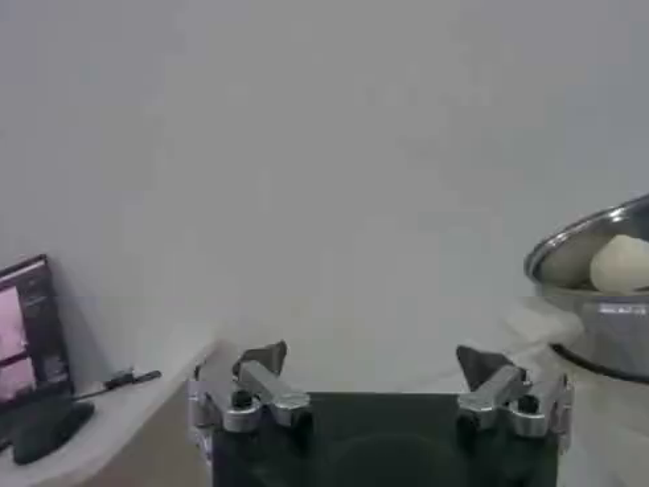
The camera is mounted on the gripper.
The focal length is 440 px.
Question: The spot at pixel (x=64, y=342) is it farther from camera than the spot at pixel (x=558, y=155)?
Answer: Yes.

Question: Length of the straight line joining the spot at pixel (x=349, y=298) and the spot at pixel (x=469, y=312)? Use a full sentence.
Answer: The spot at pixel (x=349, y=298) and the spot at pixel (x=469, y=312) are 21 centimetres apart.

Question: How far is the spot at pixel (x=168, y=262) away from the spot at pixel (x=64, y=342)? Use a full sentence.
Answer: The segment joining the spot at pixel (x=168, y=262) and the spot at pixel (x=64, y=342) has a length of 23 centimetres.

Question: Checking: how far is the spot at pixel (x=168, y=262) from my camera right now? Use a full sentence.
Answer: The range from the camera to the spot at pixel (x=168, y=262) is 80 centimetres.

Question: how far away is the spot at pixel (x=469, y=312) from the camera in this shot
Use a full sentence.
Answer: Relative to the camera, the spot at pixel (x=469, y=312) sits at a depth of 73 centimetres.

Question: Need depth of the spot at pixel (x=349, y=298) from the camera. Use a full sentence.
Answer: The distance between the lens and the spot at pixel (x=349, y=298) is 76 centimetres.

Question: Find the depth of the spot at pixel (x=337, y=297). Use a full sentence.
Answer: Looking through the camera, the spot at pixel (x=337, y=297) is about 76 centimetres away.

